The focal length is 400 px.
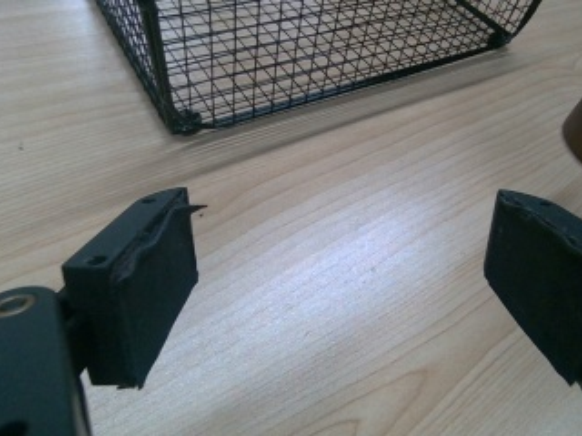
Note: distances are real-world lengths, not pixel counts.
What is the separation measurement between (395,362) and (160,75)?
180 mm

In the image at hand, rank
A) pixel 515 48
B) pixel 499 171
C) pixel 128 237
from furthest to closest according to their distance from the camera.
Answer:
pixel 515 48, pixel 499 171, pixel 128 237

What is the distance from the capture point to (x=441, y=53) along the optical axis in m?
0.332

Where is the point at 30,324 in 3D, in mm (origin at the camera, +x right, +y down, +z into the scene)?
(-42, 17, 66)

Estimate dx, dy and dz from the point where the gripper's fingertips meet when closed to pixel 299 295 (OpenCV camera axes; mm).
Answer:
(-7, 42, 86)

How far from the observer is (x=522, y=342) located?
0.625 feet

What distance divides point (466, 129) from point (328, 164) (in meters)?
0.115

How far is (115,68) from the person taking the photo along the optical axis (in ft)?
0.893

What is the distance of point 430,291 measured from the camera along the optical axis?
0.202 meters

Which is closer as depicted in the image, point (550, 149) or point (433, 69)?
point (550, 149)

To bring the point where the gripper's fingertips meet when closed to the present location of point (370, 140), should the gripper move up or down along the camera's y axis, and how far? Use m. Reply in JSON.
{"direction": "up", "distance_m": 0.047}

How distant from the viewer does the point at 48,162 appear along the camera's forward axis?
0.222 m

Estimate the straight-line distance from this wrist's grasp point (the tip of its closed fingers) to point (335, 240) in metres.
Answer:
0.108

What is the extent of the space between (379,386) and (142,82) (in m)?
0.231

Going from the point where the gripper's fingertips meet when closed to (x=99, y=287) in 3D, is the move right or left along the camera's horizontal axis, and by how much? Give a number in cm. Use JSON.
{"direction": "left", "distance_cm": 4.6}

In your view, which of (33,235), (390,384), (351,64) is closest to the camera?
(390,384)

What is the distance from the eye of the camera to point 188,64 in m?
0.281

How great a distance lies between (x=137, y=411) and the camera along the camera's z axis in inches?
6.26

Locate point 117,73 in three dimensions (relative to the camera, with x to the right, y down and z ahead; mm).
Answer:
(-115, -96, 269)

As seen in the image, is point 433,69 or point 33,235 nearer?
point 33,235

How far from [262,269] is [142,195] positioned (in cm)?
7.8

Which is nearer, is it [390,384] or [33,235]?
[390,384]

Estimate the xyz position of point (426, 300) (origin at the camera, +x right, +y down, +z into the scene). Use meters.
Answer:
(0.070, 0.043, 0.199)

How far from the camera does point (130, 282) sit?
7.6 centimetres

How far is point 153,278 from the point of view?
0.280 feet

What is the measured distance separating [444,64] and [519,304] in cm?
28.9

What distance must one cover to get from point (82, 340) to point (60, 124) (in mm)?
207
